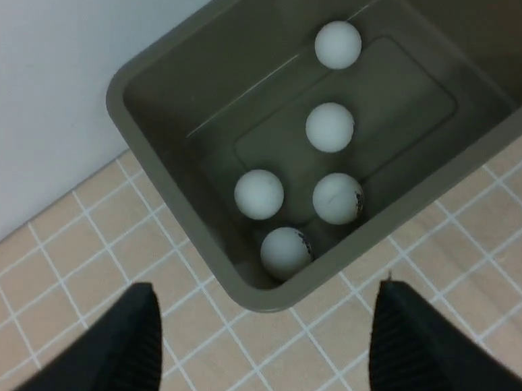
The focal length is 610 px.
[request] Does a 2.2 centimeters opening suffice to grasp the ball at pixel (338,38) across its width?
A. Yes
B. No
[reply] B.
